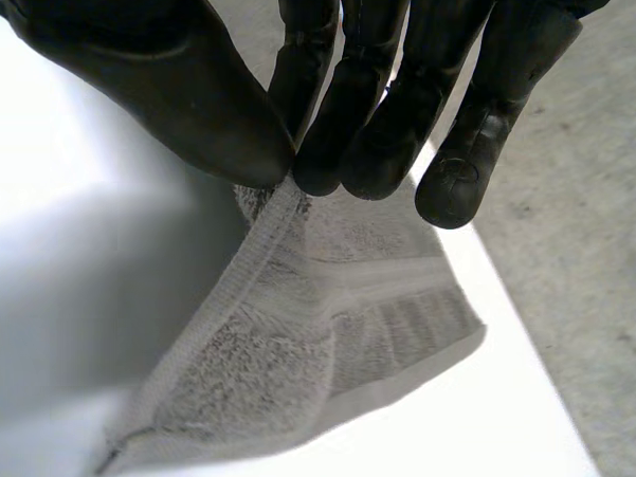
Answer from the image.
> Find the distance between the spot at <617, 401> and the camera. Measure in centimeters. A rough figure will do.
Around 54 centimeters.
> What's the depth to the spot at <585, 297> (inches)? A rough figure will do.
22 inches, roughly.
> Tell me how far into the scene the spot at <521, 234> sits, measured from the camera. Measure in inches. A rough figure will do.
The spot at <521, 234> sits about 23 inches away.
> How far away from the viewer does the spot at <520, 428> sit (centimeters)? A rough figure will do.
The camera is 46 centimeters from the spot at <520, 428>.
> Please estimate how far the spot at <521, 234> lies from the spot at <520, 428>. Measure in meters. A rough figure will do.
My estimate is 0.26 meters.
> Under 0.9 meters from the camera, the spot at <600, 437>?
Yes.
